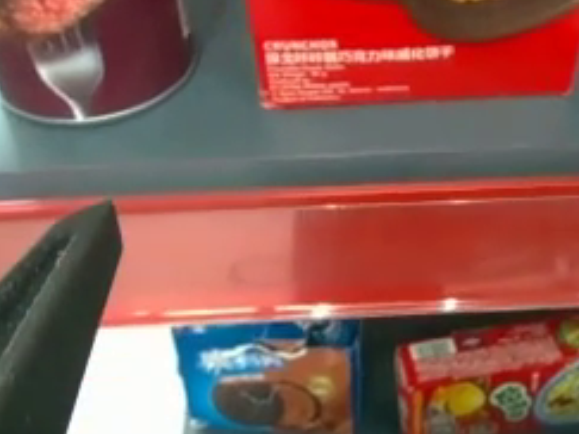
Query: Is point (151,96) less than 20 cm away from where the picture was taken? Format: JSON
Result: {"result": false}
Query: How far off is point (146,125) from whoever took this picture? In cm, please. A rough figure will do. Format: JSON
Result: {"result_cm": 24}
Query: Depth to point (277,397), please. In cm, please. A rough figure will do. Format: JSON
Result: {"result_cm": 57}
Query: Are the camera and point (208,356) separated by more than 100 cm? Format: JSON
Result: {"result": false}
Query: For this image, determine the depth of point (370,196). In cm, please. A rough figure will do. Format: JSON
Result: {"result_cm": 22}
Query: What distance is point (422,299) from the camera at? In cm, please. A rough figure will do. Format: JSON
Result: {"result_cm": 23}
